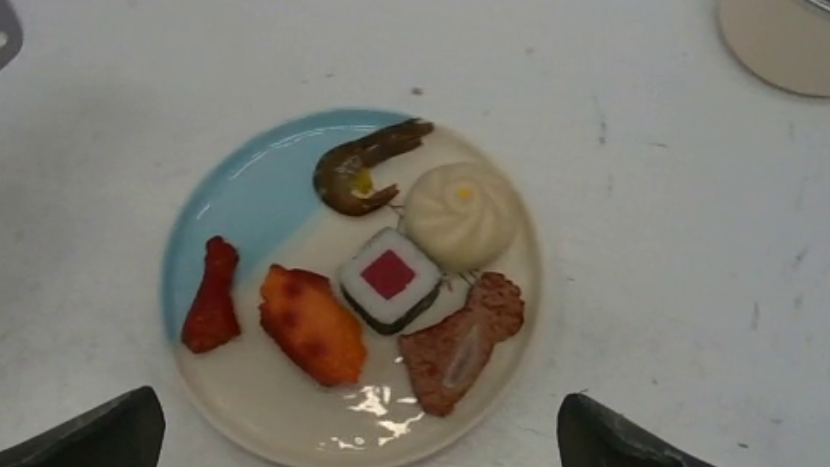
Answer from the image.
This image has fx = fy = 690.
- Check this for me: is the pale dumpling narrower than 2.9 centimetres? (Y/N)
- N.
- Which is it in the photo: is the plate near 368,427 up or down from the pale dumpling?
- Down.
